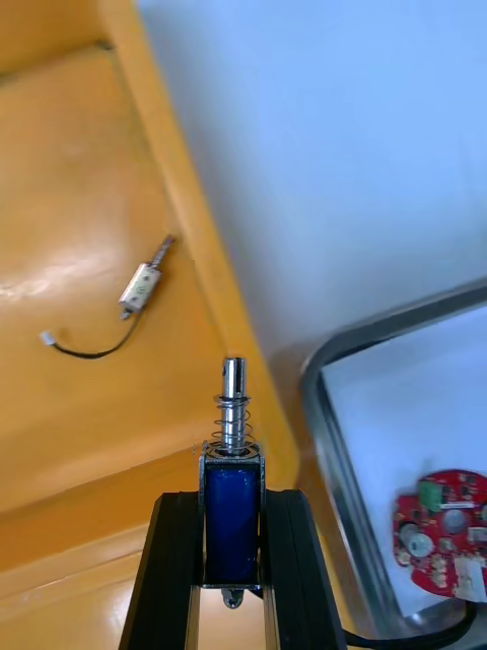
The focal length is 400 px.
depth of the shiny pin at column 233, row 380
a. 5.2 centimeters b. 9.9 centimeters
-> b. 9.9 centimeters
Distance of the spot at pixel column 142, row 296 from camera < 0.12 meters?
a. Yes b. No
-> b. No
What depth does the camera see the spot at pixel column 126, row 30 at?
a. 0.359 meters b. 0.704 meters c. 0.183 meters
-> c. 0.183 meters
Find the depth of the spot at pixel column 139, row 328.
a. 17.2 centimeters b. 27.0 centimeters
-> b. 27.0 centimeters
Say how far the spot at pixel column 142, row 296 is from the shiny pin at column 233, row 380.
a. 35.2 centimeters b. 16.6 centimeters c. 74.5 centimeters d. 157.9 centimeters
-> b. 16.6 centimeters
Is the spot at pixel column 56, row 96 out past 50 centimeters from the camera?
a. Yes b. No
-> b. No
